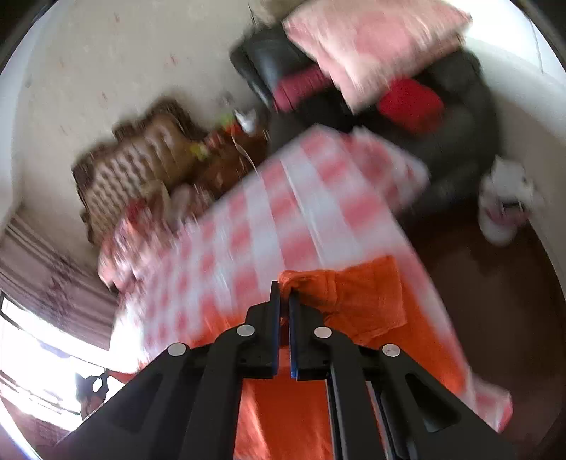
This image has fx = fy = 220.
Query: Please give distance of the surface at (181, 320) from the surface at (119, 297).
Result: roughly 212.6 centimeters
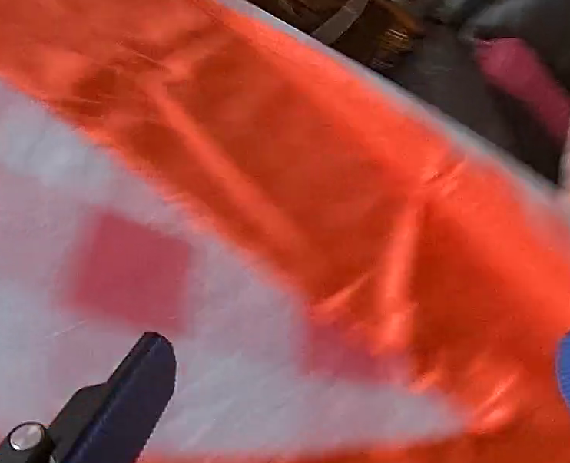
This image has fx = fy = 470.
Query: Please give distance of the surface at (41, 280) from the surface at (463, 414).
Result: roughly 22.5 centimeters
